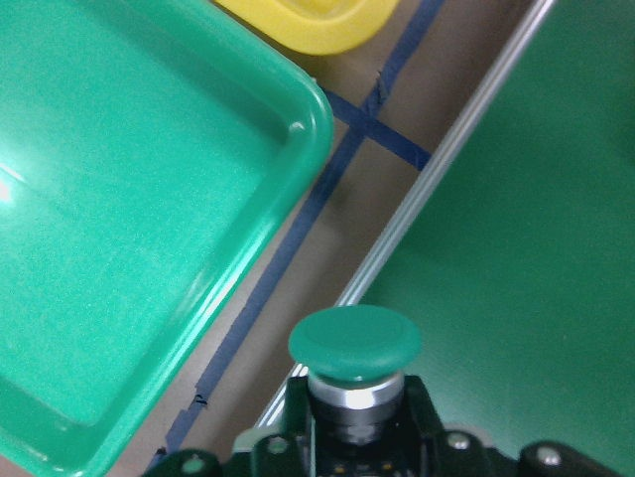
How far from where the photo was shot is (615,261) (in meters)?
0.180

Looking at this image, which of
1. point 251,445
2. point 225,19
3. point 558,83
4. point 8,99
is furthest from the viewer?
point 8,99

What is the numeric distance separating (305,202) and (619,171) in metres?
0.142

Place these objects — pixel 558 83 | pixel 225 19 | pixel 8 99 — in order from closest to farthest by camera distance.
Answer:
1. pixel 558 83
2. pixel 225 19
3. pixel 8 99

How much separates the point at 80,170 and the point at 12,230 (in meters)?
0.051

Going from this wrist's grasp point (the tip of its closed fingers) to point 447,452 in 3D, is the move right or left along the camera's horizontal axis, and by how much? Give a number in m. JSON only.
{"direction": "right", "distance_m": 0.018}

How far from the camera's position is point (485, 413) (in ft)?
0.624

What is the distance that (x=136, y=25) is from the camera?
8.97 inches

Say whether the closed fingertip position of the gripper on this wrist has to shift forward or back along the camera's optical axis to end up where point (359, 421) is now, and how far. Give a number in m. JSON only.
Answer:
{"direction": "back", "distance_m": 0.030}

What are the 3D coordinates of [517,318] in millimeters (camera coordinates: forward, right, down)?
(184, 79, 32)

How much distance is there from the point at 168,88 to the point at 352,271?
0.443 feet

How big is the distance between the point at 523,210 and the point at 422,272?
0.149ft

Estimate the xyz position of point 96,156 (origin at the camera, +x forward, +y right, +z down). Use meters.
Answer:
(0.240, -0.116, -0.043)

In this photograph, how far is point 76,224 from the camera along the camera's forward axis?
0.246 metres

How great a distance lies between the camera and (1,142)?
0.239 metres

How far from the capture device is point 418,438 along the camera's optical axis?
0.122m

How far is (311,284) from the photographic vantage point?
0.253 meters

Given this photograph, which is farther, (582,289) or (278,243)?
(278,243)

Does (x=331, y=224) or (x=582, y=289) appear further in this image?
(x=331, y=224)

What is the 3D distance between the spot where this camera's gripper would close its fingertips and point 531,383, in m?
0.080

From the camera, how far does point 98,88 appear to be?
0.771 feet

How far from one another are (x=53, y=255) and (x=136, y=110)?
9.1 centimetres

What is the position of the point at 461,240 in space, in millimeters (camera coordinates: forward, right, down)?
(180, 56, 1)

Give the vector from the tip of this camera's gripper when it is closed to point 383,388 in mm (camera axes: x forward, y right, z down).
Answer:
(-29, 6, -15)

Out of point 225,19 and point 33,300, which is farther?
point 33,300

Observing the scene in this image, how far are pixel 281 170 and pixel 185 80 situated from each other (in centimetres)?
6.8

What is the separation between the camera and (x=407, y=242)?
7.11 inches
